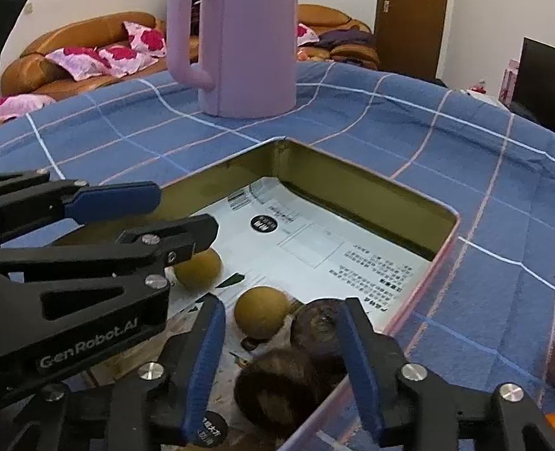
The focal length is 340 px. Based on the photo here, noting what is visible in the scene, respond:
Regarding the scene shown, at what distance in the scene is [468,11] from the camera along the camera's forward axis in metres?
2.621

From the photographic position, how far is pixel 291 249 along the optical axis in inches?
8.74

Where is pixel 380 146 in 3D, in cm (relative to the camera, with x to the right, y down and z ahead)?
(11.4, -8.7, 35.6)

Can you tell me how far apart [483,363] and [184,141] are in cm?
33.0

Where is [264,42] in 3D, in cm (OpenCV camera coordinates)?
(-1.6, -22.0, 36.7)

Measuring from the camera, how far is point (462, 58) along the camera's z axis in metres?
2.936

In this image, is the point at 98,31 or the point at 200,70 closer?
the point at 200,70

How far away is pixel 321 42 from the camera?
304.5 cm

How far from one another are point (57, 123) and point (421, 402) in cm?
45.7

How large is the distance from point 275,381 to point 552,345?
182 mm

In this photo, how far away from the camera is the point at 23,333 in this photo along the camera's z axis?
0.198ft

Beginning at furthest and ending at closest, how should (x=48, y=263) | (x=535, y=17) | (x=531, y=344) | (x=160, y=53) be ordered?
(x=160, y=53) > (x=535, y=17) > (x=531, y=344) > (x=48, y=263)

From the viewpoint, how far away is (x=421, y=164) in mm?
329

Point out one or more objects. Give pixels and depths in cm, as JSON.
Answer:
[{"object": "dark wrinkled passion fruit", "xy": [275, 388], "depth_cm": 11.5}, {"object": "rectangular tin tray", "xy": [446, 220], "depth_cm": 18.7}, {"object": "purple kettle", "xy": [237, 32], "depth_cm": 35.1}, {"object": "small tan fruit", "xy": [198, 269], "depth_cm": 18.4}]

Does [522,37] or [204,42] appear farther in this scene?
[522,37]

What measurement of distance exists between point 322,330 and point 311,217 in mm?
120

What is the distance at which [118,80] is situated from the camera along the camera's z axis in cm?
187.1

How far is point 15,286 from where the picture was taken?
0.070 metres
